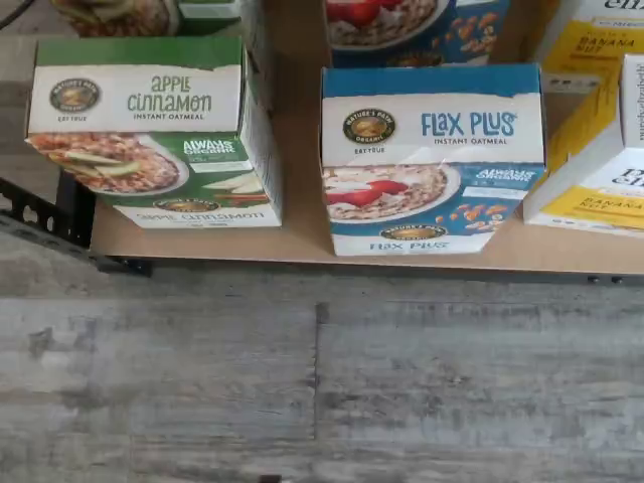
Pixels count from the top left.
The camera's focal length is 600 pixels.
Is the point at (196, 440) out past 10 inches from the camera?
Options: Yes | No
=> Yes
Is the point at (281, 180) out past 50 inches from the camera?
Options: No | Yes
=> No
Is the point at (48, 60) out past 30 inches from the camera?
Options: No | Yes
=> No
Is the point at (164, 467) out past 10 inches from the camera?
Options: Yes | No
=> Yes
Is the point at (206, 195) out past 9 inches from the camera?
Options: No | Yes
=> Yes
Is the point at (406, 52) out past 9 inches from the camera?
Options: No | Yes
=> Yes
